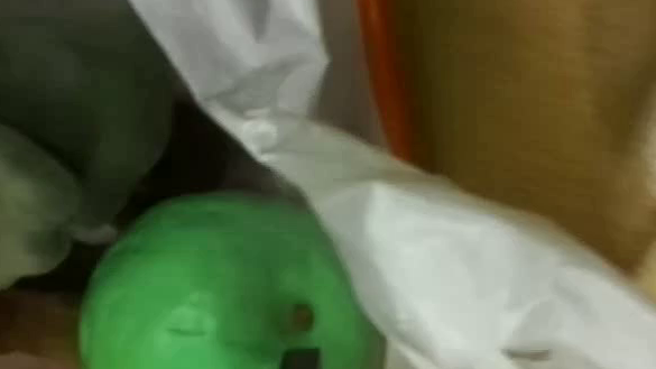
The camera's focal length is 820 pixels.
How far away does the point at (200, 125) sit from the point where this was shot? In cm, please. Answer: 24.8
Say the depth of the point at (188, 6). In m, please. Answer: 0.208
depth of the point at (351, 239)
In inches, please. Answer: 7.4
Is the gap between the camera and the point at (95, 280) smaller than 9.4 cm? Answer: Nope.
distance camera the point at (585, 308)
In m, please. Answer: 0.168
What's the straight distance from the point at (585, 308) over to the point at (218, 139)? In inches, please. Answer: 4.9
